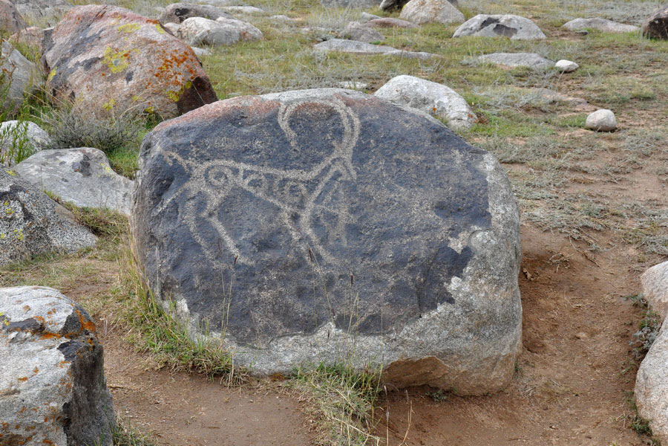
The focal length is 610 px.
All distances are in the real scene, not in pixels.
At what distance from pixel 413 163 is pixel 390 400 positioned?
122 cm

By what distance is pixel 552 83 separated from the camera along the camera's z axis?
28.0ft

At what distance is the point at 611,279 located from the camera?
3.96m

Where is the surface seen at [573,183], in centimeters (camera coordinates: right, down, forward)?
(209, -34, 534)

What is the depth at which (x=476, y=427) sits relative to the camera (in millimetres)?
2871

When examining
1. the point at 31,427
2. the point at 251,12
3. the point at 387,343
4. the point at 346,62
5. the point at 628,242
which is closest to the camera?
the point at 31,427

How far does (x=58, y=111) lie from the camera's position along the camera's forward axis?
21.2 ft

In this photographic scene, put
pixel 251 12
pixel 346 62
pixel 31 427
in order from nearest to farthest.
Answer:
1. pixel 31 427
2. pixel 346 62
3. pixel 251 12

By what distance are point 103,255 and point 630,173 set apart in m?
4.56

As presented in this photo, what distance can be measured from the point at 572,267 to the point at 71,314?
3.20 meters

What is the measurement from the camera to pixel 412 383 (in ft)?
9.86

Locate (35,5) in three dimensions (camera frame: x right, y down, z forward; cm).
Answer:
(-565, -410, 1156)

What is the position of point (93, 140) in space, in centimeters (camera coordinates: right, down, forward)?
(-227, -78, 579)

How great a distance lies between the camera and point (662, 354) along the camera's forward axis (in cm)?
291

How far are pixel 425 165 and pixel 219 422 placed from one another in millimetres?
1649

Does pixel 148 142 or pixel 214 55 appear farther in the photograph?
pixel 214 55

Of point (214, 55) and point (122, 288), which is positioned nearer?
point (122, 288)

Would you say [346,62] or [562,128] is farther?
[346,62]

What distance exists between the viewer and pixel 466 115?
6832 millimetres

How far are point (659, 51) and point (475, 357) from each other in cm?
922

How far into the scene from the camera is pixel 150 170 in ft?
10.4

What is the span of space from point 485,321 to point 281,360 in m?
0.99

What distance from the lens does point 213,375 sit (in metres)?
2.81
